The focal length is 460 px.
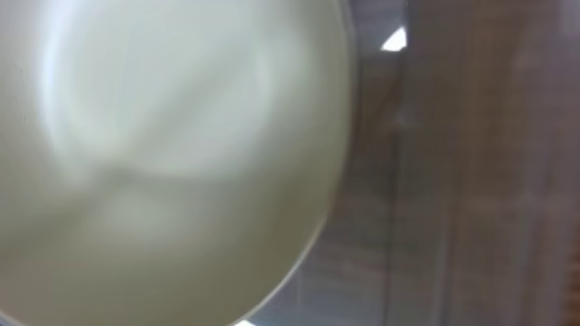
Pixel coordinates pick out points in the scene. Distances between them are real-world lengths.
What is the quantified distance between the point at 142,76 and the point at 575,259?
213 mm

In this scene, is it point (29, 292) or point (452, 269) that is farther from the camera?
point (452, 269)

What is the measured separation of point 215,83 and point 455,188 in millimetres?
120

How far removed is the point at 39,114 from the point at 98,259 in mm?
76

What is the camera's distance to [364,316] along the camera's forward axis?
23.4 centimetres

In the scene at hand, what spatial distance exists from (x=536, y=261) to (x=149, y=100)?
193 millimetres

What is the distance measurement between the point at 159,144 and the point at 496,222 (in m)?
0.161

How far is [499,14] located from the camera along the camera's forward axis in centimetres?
20.5

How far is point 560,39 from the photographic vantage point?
0.665ft

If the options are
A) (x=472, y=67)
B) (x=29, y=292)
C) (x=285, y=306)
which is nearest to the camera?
(x=29, y=292)

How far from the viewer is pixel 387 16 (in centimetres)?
21.0

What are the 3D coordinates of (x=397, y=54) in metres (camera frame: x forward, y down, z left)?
(0.213, -0.047, -0.046)

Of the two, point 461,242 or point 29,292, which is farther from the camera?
point 461,242

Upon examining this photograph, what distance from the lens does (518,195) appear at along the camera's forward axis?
214mm

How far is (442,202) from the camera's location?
0.220 m

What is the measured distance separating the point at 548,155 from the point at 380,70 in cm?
7.9

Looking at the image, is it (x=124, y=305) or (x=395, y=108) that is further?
(x=395, y=108)

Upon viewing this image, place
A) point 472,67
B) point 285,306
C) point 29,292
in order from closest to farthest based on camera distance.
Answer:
point 29,292 < point 472,67 < point 285,306

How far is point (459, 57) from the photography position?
209 millimetres

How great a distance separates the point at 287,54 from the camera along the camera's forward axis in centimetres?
21.4

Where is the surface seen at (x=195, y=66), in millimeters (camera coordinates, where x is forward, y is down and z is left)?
(218, -46, 45)

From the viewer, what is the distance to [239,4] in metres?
0.211

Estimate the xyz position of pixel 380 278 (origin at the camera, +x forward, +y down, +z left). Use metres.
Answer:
(0.229, 0.057, -0.043)
